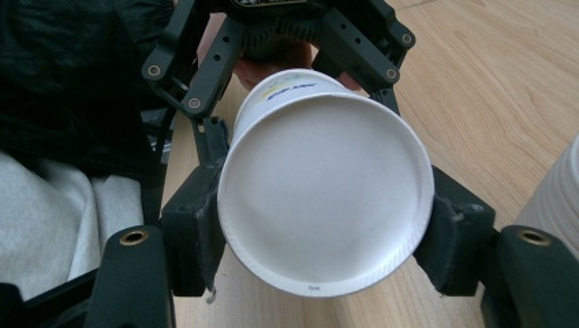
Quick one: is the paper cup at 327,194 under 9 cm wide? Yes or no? Yes.
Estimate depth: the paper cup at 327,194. Around 7.5 cm.
